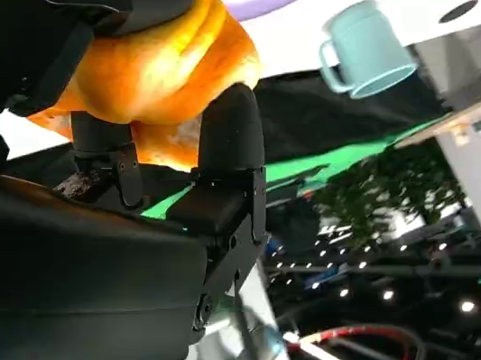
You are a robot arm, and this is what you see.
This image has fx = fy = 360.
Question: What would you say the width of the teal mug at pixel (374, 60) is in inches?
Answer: Around 3.7 inches.

